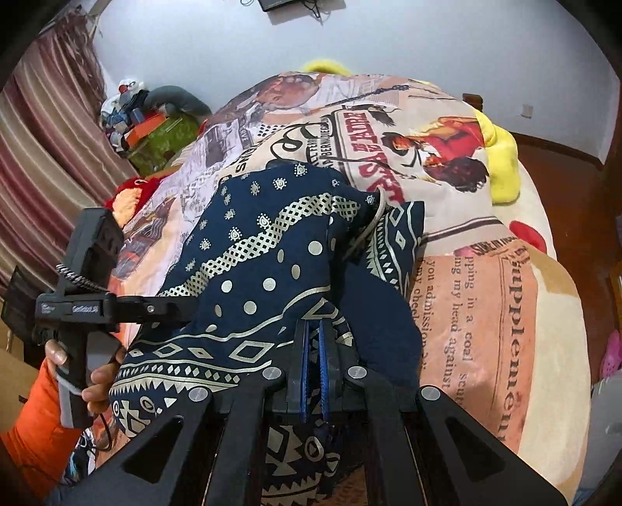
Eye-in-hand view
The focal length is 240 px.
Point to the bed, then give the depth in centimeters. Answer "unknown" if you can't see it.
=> (505,311), 13.1 centimeters
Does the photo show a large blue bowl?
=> No.
